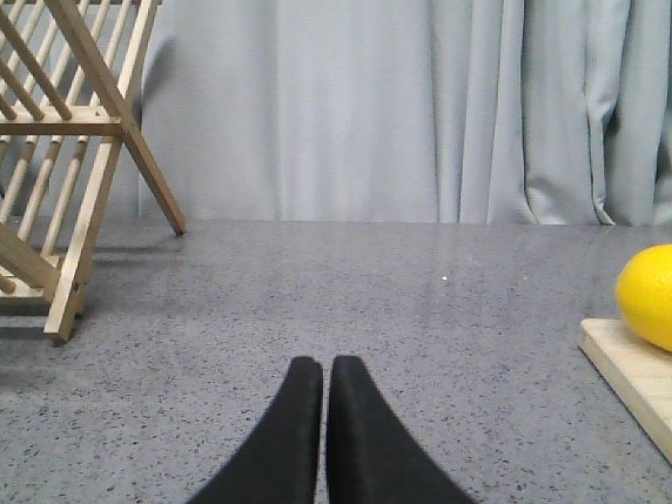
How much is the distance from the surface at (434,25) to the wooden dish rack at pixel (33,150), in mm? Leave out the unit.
443
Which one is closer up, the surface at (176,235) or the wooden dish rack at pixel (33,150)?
wooden dish rack at pixel (33,150)
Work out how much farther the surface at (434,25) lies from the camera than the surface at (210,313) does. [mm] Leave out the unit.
215
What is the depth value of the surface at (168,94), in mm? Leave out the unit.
666
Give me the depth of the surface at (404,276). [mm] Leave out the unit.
526
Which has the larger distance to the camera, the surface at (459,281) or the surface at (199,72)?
surface at (199,72)
